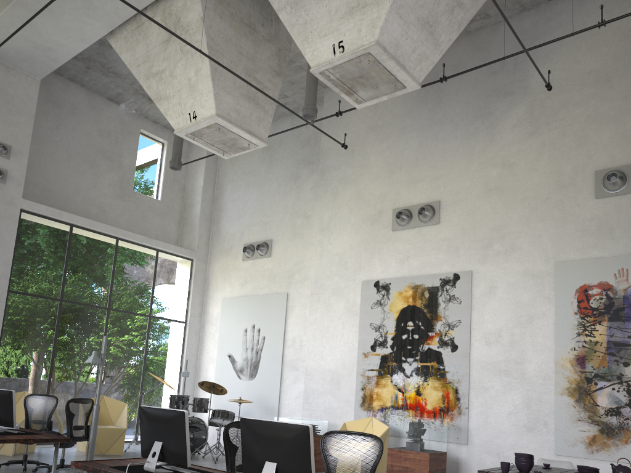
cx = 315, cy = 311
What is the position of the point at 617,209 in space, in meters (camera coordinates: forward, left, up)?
(8.27, -4.62, 1.56)

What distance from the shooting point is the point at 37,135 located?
12404 mm

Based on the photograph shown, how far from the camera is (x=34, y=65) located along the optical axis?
36.8 ft

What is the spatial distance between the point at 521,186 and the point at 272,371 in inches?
268

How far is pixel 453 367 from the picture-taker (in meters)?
9.50

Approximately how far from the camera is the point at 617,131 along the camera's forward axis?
8.45m

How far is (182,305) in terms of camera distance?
1388 inches

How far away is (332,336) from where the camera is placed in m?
11.3

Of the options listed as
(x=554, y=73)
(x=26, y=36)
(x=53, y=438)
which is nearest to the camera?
(x=53, y=438)

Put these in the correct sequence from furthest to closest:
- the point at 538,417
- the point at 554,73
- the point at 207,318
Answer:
the point at 207,318 → the point at 554,73 → the point at 538,417

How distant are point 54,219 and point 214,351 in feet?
16.4

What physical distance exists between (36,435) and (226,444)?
3.24 metres

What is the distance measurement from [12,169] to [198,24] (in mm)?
5322

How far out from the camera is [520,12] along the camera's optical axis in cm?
979

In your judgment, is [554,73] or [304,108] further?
[554,73]

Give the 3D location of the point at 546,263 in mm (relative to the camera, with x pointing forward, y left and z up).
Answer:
(8800, -3762, 778)

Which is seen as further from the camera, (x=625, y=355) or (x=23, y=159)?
(x=23, y=159)

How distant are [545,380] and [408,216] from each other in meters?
3.97

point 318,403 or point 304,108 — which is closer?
point 304,108

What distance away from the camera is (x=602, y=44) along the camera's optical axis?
28.9ft

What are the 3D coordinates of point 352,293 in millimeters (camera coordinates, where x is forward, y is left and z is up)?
(11202, -759, 378)

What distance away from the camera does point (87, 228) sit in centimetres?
1248

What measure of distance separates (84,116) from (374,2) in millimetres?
9186
